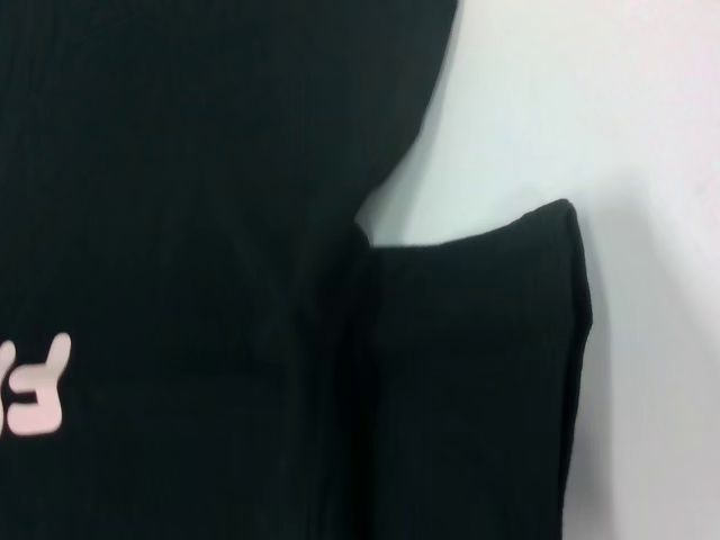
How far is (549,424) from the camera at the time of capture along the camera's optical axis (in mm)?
225

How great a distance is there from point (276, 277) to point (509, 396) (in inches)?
4.30

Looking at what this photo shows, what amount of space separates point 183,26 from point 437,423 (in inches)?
9.64

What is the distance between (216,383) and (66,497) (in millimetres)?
88

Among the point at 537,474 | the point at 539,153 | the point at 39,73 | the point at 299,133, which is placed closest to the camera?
the point at 537,474

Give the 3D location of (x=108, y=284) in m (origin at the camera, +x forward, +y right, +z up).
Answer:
(0.327, -0.123, -0.006)

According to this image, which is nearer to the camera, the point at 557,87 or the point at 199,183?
the point at 557,87

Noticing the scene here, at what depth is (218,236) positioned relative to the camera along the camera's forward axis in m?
0.306

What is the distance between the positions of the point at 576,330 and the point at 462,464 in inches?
2.33

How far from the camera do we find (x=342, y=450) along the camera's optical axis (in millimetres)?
252

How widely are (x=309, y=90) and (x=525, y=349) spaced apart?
0.154m

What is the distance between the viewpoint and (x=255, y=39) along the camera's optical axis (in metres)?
0.331

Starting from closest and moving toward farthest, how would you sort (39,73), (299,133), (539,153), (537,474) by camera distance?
(537,474) → (539,153) → (299,133) → (39,73)

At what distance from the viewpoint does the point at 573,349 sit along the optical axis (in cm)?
22.9

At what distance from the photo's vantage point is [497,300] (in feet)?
0.797

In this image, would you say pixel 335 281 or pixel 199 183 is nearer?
pixel 335 281

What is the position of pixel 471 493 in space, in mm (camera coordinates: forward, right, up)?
(228, 35, -74)

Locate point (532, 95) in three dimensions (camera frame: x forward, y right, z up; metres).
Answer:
(0.263, 0.064, 0.068)

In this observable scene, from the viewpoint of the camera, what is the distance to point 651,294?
0.225m

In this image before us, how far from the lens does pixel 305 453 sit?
10.10 inches

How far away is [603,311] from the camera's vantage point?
0.754ft

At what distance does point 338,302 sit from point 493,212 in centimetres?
6.9
